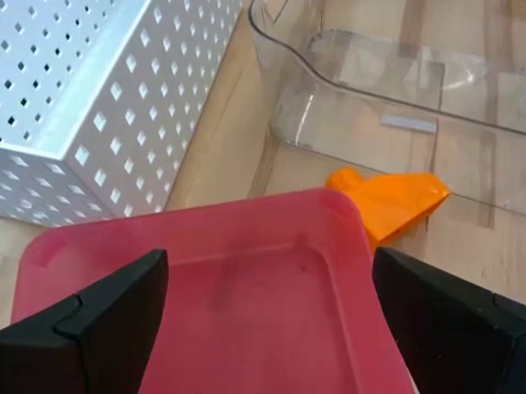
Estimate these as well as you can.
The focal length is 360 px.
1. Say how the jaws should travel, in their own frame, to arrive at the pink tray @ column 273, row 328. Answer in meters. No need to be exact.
Right 0.01 m, down 0.10 m and forward 0.09 m.
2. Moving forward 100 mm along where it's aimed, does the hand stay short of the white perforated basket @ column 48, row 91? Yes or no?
Yes.
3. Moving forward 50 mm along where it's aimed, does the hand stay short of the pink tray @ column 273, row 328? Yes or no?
Yes.
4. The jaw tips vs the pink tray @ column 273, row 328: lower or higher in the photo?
Higher.
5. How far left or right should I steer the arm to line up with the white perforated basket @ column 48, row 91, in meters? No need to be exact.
Left 0.18 m.
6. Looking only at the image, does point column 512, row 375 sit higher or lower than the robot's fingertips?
Lower.
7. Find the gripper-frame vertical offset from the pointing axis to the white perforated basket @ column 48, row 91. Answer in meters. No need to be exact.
Up 0.04 m.
